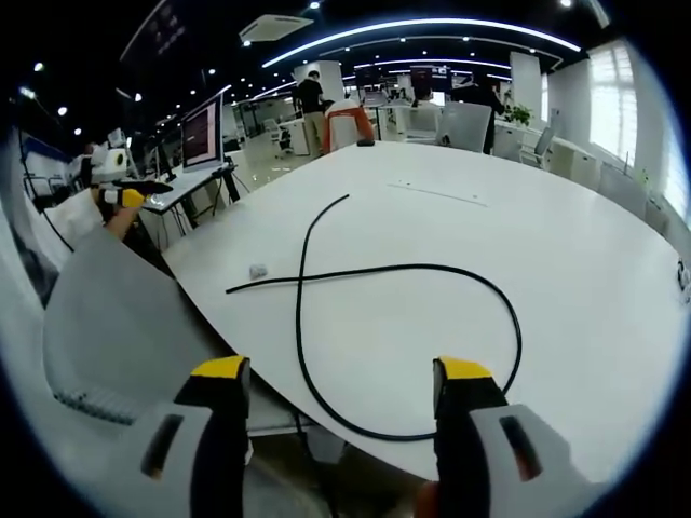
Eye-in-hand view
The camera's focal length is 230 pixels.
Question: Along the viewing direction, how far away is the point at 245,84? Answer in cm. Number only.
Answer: 397

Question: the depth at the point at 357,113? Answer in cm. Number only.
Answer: 240

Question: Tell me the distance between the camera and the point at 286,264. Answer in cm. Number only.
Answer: 41

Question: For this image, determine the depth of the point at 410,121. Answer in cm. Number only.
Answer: 218

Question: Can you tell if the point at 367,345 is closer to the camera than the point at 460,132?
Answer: Yes.

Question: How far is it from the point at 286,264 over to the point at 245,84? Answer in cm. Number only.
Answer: 607

